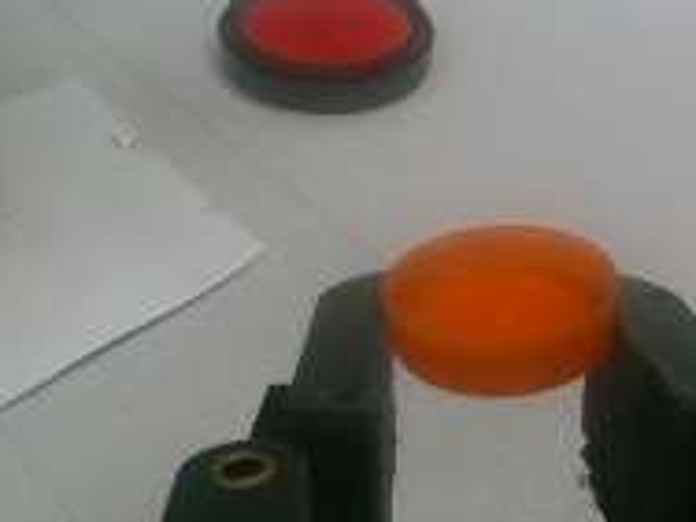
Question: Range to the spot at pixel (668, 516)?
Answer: That's 7.2 cm.

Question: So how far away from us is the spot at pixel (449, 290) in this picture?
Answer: I'd estimate 10.7 cm.

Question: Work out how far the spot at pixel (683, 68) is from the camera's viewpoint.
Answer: That's 27.1 cm.

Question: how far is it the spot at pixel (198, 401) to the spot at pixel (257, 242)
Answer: It's about 5.0 cm.

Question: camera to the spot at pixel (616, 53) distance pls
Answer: The depth is 27.7 cm.

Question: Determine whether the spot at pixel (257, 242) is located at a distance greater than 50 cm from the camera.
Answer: No.

